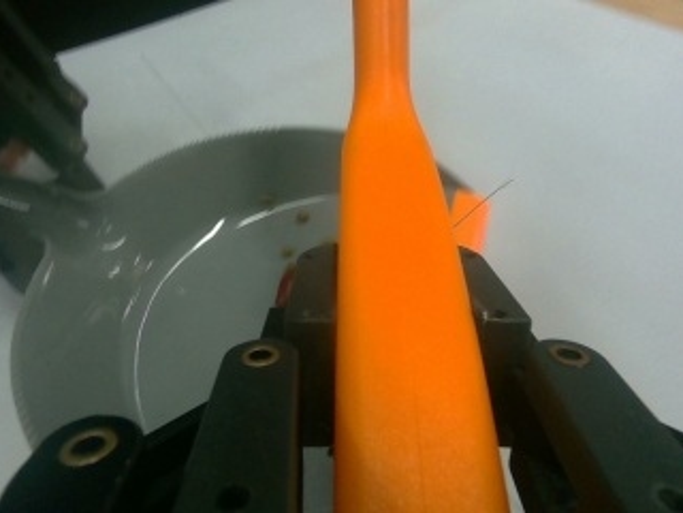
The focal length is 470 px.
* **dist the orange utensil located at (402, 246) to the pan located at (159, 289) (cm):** 15.1
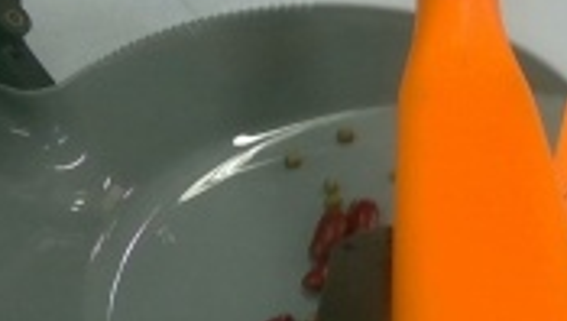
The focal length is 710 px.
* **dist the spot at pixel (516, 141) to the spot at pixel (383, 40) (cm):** 14.2
